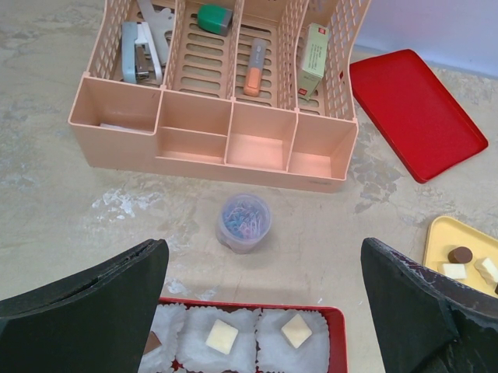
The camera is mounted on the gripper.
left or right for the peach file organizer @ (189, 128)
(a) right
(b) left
b
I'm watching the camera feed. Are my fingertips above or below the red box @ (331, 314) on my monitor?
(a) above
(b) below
a
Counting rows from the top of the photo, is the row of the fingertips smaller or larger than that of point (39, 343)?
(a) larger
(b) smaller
b
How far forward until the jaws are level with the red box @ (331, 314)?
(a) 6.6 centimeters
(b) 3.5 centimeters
a
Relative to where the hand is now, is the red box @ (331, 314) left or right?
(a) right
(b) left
a
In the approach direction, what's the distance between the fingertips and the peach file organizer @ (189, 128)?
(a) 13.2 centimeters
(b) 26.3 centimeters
b
